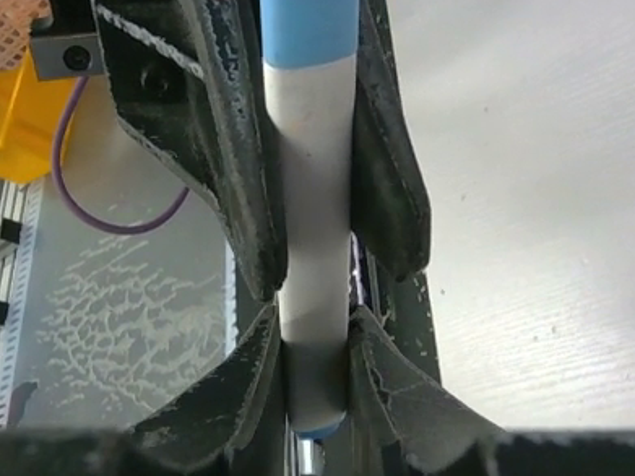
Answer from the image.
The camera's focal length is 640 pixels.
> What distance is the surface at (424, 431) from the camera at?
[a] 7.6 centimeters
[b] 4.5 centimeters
[a]
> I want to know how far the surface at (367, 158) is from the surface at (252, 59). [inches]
0.8 inches
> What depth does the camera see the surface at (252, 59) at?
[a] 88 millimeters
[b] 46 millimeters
[a]
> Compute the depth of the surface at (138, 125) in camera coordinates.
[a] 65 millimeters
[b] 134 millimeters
[b]
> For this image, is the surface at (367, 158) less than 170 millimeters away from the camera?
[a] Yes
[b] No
[a]
